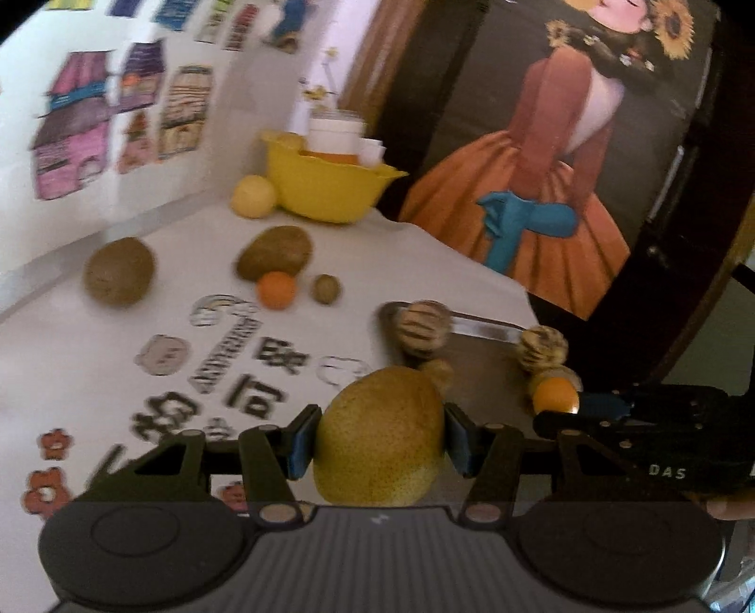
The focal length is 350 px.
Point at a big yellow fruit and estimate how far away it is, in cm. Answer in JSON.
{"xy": [378, 443], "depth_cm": 11.3}
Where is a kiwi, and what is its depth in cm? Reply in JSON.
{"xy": [119, 273], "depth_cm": 19.4}
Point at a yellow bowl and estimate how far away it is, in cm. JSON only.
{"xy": [321, 190], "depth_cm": 43.1}
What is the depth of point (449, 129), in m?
0.703
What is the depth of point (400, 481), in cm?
11.2
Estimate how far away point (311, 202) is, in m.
0.446
